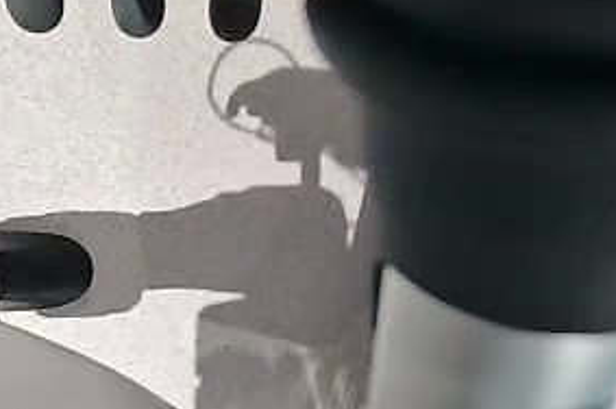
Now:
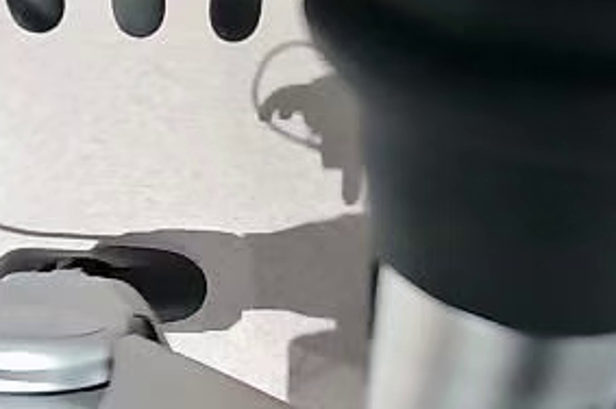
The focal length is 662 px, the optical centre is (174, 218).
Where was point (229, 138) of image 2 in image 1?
[109, 115]
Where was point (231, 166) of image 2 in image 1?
[114, 143]
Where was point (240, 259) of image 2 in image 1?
[129, 237]
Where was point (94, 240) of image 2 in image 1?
out of view
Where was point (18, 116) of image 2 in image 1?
out of view
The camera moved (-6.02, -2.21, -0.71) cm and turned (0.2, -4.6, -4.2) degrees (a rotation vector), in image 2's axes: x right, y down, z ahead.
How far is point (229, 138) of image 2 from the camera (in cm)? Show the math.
Same point in image 1: (109, 115)
Lens distortion: small
Corrected for the turn = (109, 115) rotated by (-0.2, 4.6, 4.2) degrees = (170, 115)
Parallax in x = 170 − 229 = -59 px
Pixels from centre = 170 − 174 = -4 px
Depth = (focal length × move right − pixels from centre × move ahead) / parallax = (662 × (-6.02) − (-4) × (-0.71)) / (-59) = (-3985.24 − 2.84) / (-59) = -3988.08 / (-59) = 67.6 cm
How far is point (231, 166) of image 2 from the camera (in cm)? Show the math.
Same point in image 1: (114, 143)
Lens distortion: small
Corrected for the turn = (114, 143) rotated by (-0.2, 4.6, 4.2) degrees = (173, 143)
Parallax in x = 173 − 231 = -58 px
Pixels from centre = 173 − 174 = -1 px
Depth = (focal length × move right − pixels from centre × move ahead) / parallax = (662 × (-6.02) − (-1) × (-0.71)) / (-58) = (-3985.24 − 0.71) / (-58) = -3985.95 / (-58) = 68.7 cm
